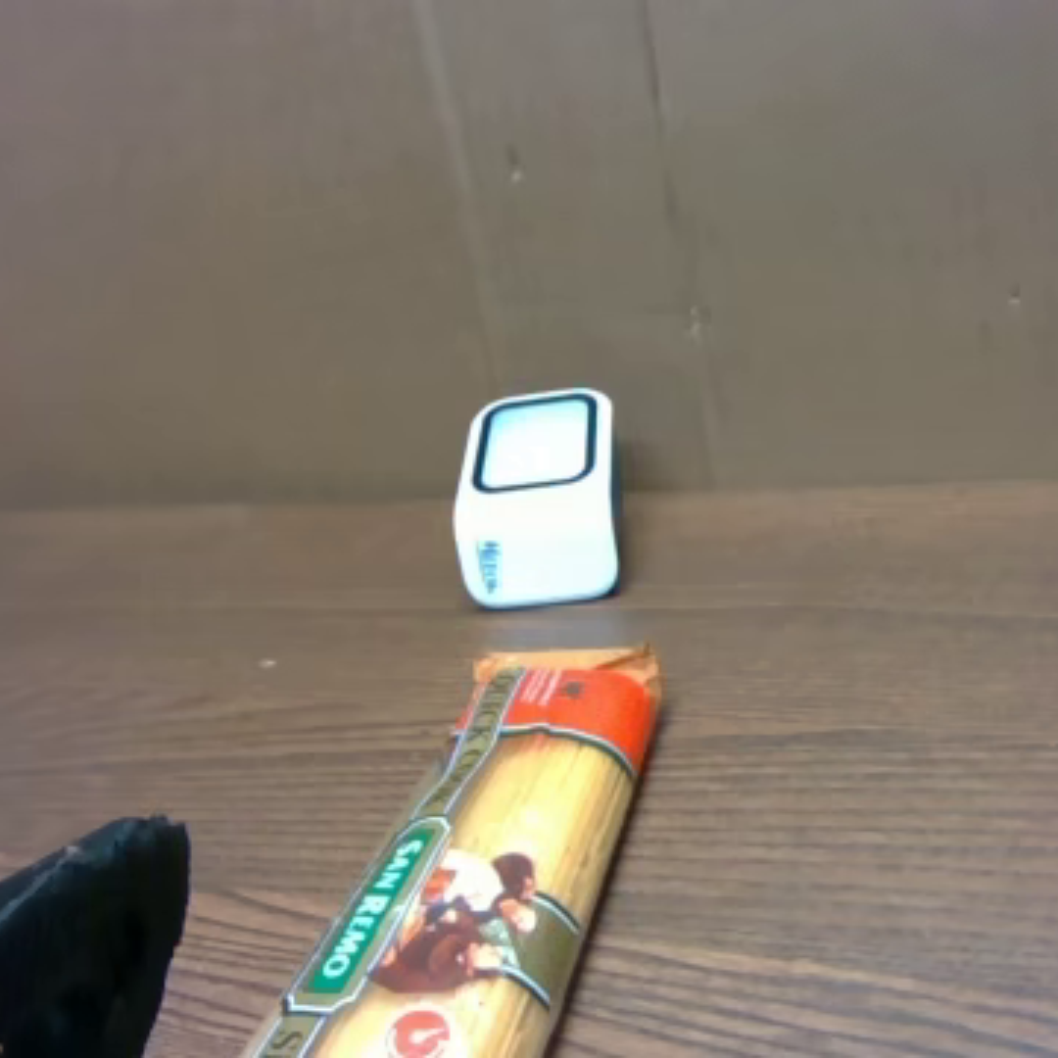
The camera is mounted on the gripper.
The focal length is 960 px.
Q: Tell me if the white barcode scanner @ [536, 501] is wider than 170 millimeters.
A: no
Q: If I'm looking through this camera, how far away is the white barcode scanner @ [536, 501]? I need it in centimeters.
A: 53.1
